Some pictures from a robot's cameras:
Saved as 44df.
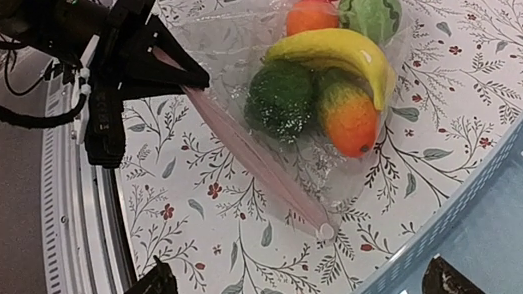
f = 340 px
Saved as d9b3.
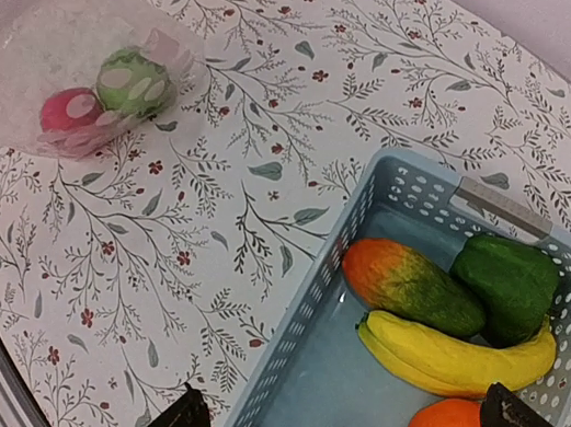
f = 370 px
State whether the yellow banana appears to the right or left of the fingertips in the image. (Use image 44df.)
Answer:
right
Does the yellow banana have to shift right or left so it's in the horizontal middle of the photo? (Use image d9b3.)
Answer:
left
